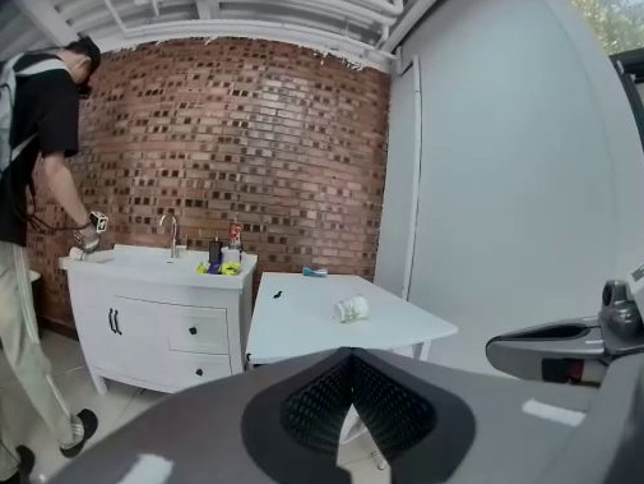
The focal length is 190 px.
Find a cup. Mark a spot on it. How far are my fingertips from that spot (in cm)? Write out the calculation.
Where the fingertips would meet: pixel (363, 341), depth ≈ 11.0 cm
Cup: pixel (352, 309), depth ≈ 53.3 cm
Forward = object depth - fingertip depth = 53.3 - 11.0 = 42.3 cm
Right of the fingertips ≈ -0.2 cm
Down from the fingertips ≈ 10.7 cm
Straight-line distance = sqrt(forward^2 + right^2 + down^2) = sqrt(42.3^2 + (-0.2)^2 + 10.7^2) = 43.6 cm
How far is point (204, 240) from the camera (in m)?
1.02
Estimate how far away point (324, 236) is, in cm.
128.1
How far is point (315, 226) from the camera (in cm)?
125.4
